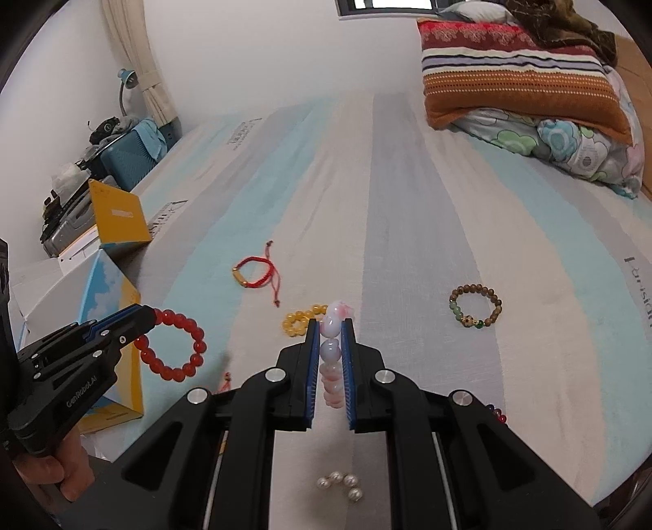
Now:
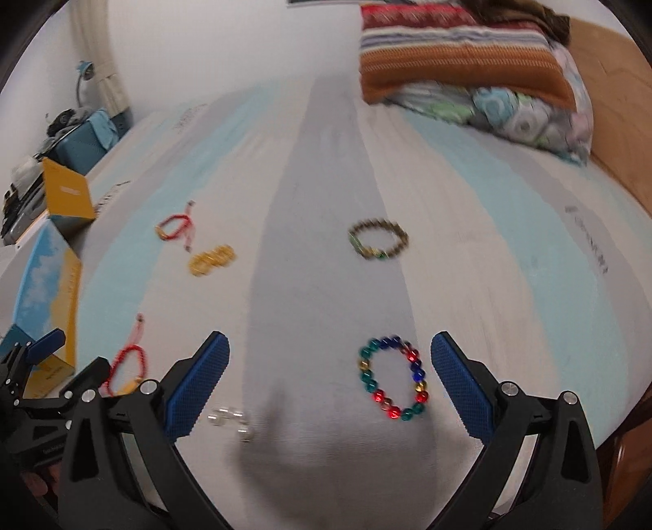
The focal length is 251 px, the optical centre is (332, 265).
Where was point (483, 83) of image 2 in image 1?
[548, 114]
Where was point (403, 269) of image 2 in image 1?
[497, 338]
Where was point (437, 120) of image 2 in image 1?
[502, 149]
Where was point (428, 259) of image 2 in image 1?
[517, 326]
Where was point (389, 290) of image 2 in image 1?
[487, 361]
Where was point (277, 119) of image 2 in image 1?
[344, 143]
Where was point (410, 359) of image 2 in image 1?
hidden
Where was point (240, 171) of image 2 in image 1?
[318, 206]
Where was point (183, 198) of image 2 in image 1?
[257, 235]
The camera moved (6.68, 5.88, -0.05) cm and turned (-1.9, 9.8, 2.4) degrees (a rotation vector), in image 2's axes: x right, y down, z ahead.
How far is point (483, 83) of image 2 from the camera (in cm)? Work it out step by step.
Same point in image 1: (548, 114)
Lens distortion: too large to triangulate
Depth by eye ≈ 44.8 cm
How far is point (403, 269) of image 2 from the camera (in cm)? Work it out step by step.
Same point in image 1: (497, 338)
Lens distortion: too large to triangulate
Depth by eye ≈ 24.4 cm
